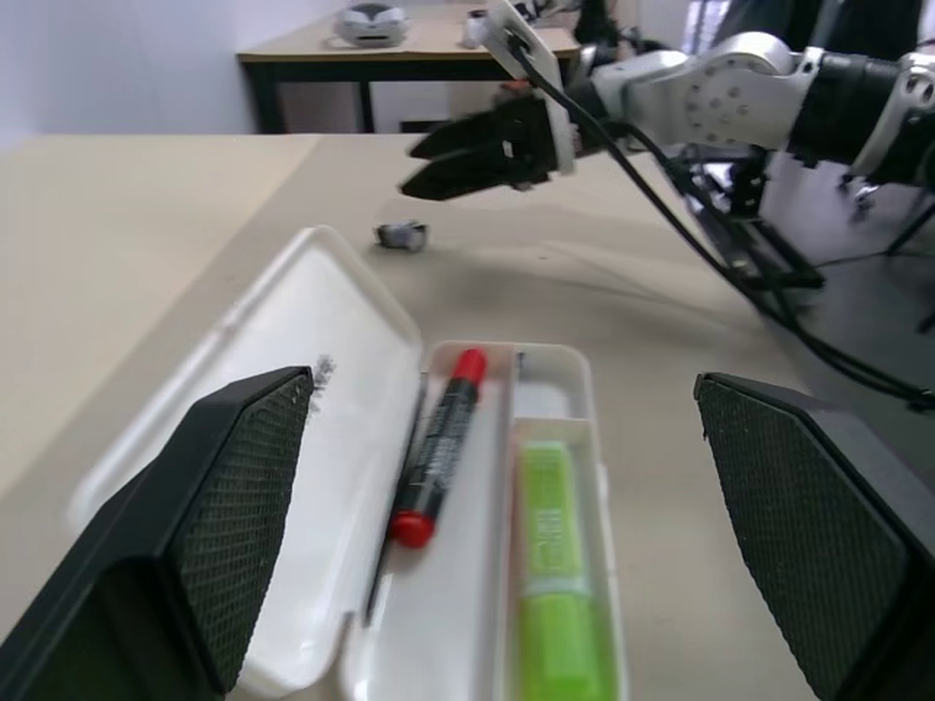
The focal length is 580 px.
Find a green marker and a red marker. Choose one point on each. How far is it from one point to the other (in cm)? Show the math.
Green marker: at (566, 660), depth ≈ 18.3 cm
Red marker: at (427, 482), depth ≈ 23.4 cm
Offset in the image plane ≈ 6.6 cm
Depth offset = 23.4 - 18.3 = 5.1 cm
Total distance = √(offset in the image plane² + depth offset²) = √(6.6² + 5.1²) = 8.3 cm
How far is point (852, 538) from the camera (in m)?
0.06
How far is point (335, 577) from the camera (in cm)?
19.2
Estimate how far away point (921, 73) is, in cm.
29.8
